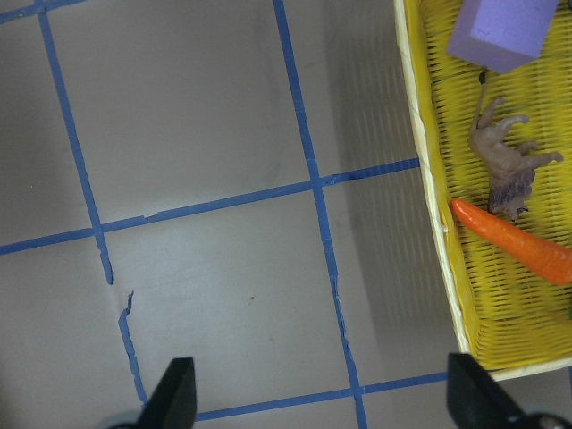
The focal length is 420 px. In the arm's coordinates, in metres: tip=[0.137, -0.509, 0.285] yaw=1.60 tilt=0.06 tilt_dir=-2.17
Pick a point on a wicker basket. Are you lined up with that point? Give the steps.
Wicker basket: at (511, 321)
Going straight down, the gripper lands at: (313, 251)
Offset right in the image: about 0.200 m
Offset up in the image: about -0.073 m
Image right, in the arm's axes = (cos(yaw), sin(yaw)) = (cos(1.60), sin(1.60)) = (-0.029, 1.000)
Image up, in the arm's axes = (-sin(yaw), cos(yaw)) = (-1.000, -0.029)
Move = offset right * image right + offset up * image up = 0.200 * (-0.029, 1.000) + (-0.073) * (-1.000, -0.029) = (0.067, 0.202) m
Target = tip + move = (0.137, -0.509) + (0.067, 0.202) = (0.204, -0.307) m
Distance to move = sqrt(0.067^2 + 0.202^2) = 0.213 m
Lined up (within 0.02 m)? 0.213 >= 0.02, so no
